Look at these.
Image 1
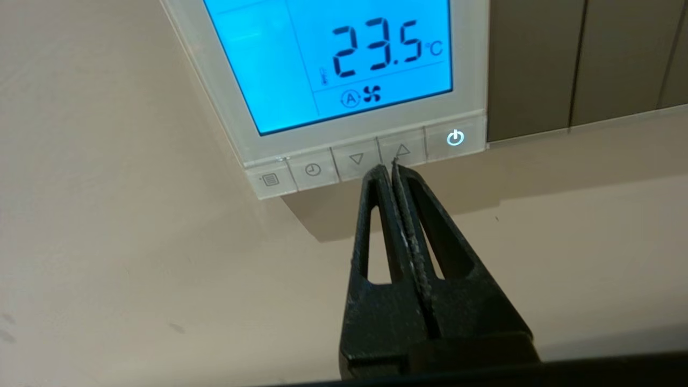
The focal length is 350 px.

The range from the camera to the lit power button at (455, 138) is 117 mm.
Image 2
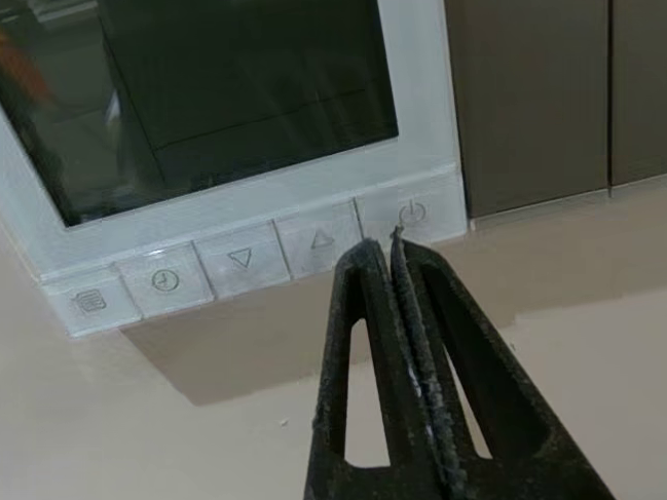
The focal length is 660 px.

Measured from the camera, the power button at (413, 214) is 129 mm away.
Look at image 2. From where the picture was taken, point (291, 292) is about 157 mm away.
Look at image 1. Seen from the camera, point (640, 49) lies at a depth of 105 mm.
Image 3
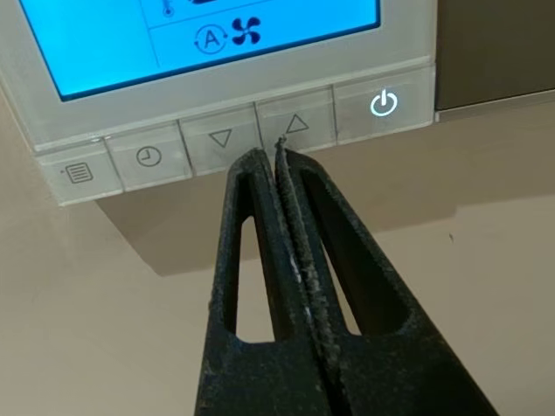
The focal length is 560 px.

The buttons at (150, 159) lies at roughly 117 mm from the camera.
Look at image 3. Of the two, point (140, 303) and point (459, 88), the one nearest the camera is point (459, 88).
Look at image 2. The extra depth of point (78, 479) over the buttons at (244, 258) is 52 mm.
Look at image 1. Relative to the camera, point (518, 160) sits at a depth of 147 mm.
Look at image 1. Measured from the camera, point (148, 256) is 166 mm away.
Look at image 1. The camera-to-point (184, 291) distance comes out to 183 mm.
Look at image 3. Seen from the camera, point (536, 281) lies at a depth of 192 mm.
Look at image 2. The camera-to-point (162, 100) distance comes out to 110 mm.
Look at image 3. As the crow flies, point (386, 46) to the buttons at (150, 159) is 52 mm.
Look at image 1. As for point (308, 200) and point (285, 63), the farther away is point (308, 200).
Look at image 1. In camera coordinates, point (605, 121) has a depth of 136 mm.
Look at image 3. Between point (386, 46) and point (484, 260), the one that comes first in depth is point (386, 46).
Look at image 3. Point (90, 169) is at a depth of 115 mm.
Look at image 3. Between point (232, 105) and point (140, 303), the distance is 81 mm.
